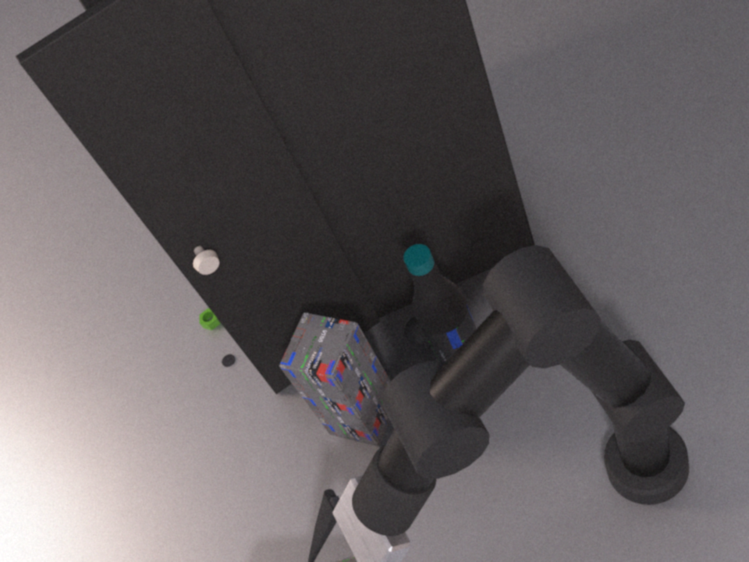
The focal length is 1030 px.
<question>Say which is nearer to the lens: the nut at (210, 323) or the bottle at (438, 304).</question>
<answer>The bottle</answer>
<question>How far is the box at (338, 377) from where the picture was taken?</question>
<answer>About 1.14 meters</answer>
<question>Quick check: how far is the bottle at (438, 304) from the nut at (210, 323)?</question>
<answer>About 0.41 meters</answer>
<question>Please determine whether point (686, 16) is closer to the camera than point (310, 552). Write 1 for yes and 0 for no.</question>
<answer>0</answer>
